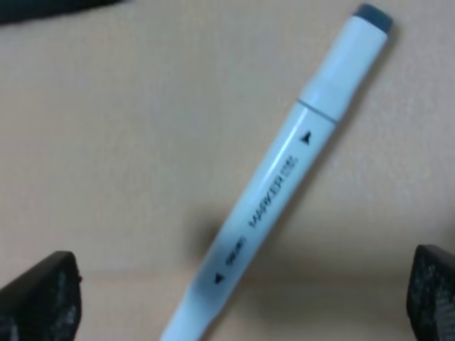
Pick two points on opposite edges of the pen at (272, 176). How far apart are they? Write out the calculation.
Physical span: about 1.5 cm
Edge pixels: (258, 168), (295, 190)
Span in pixels = sqrt((295 - 258)^2 + (190 - 168)^2) = 43 px
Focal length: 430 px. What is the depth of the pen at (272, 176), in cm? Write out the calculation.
Distance from the camera = focal length * physical span / span in pixels = 430 * 1.5 / 43 = 15.0 cm
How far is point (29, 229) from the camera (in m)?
0.177
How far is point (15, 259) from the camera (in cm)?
18.1
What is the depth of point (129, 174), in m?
0.169
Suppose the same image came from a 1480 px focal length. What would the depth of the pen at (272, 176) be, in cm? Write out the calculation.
Distance from the camera = focal length * physical span / span in pixels = 1480 * 1.5 / 43 = 51.6 cm
